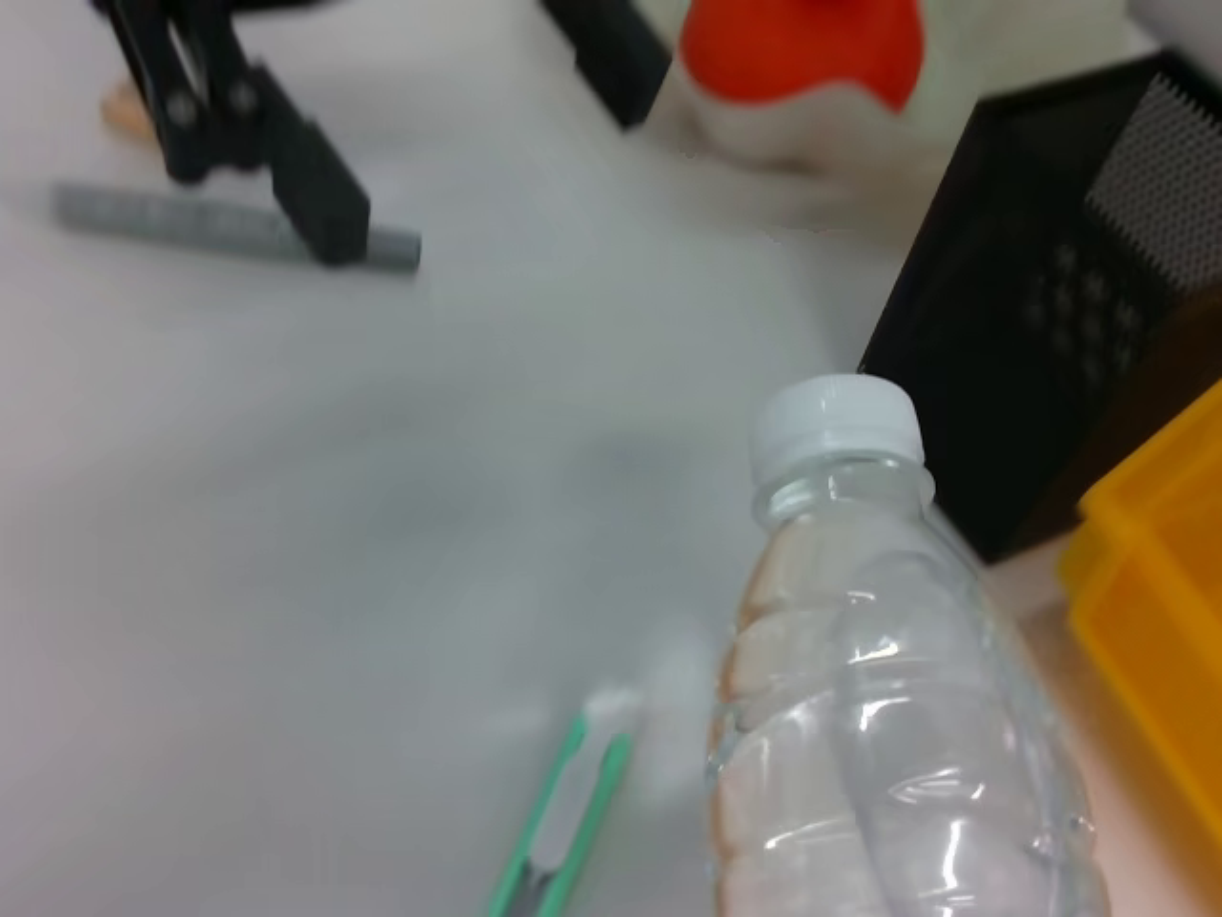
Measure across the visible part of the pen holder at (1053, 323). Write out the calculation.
True size ≈ 14.0 cm
Edge pixels: (963, 533), (1182, 57)
Apparent size = √((1182 − 963)² + (533 − 57)²) = 524 px
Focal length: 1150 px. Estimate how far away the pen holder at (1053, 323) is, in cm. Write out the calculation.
Depth = focal length × true size / apparent size = 1150 × 14.0 / 524 = 30.7 cm
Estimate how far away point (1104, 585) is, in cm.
28.2
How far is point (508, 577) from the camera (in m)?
0.315
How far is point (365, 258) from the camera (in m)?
0.370
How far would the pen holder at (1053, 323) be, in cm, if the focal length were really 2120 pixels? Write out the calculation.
Depth = focal length × true size / apparent size = 2120 × 14.0 / 524 = 56.6 cm
